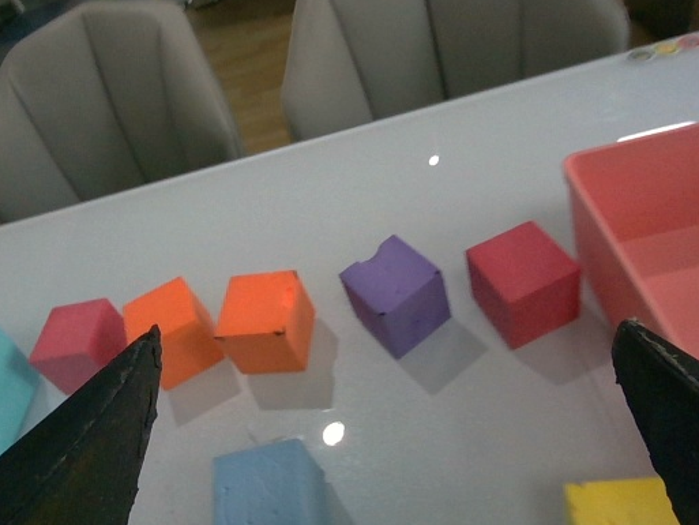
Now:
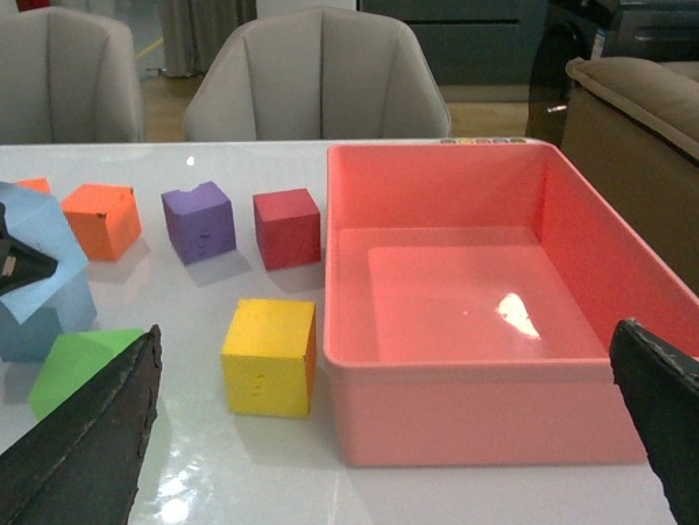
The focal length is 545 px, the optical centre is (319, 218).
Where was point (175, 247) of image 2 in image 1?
[376, 338]
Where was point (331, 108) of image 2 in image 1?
[449, 39]
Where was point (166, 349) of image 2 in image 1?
[441, 521]
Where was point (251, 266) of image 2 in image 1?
[482, 341]
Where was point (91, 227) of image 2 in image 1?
[266, 345]
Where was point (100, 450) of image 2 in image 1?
on the gripper
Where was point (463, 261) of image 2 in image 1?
out of view
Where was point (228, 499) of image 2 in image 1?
out of view
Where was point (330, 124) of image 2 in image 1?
[451, 60]
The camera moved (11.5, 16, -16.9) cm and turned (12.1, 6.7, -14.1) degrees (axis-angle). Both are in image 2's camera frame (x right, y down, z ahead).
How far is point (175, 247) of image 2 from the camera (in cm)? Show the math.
Same point in image 1: (376, 338)
Lens distortion: small
Without the rotation = (376, 338) rotated by (-12.1, -6.7, 14.1) degrees = (266, 468)
Shift in y = 468 − 247 = 221 px
Pixels from centre = 468 − 218 = 250 px
Depth = (focal length × move down − pixels from centre × move ahead) ÷ shift = (545 × 16 − 250 × (-16.9)) ÷ 221 = (8720 − (-4225)) ÷ 221 = 12945 ÷ 221 = 58.6 cm
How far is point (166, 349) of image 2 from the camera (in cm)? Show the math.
Same point in image 1: (441, 521)
Lens distortion: small
Without the rotation = (441, 521) rotated by (-12.1, -6.7, 14.1) degrees = (286, 706)
Shift in y = 706 − 349 = 357 px
Pixels from centre = 706 − 218 = 488 px
Depth = (focal length × move down − pixels from centre × move ahead) ÷ shift = (545 × 16 − 488 × (-16.9)) ÷ 357 = (8720 − (-8247.2)) ÷ 357 = 16967.2 ÷ 357 = 47.5 cm
